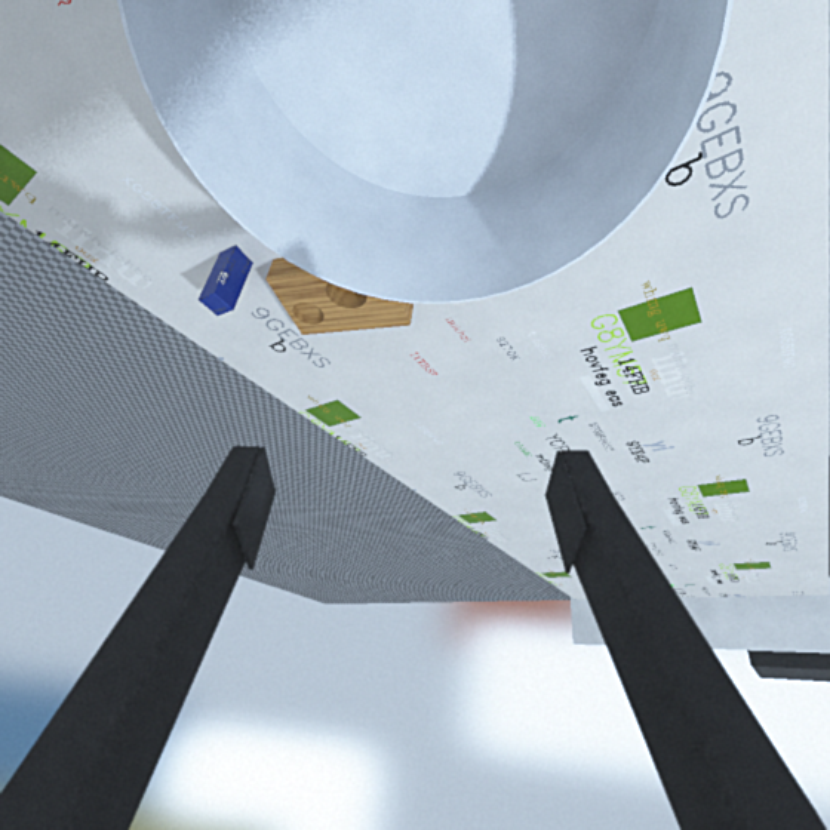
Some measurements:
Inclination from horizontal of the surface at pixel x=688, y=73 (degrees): 90°
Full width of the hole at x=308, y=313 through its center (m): 0.028 m
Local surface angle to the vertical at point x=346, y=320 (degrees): 90°
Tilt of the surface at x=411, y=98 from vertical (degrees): 90°
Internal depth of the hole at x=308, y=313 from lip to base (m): 0.009 m
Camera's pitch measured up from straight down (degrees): 59°
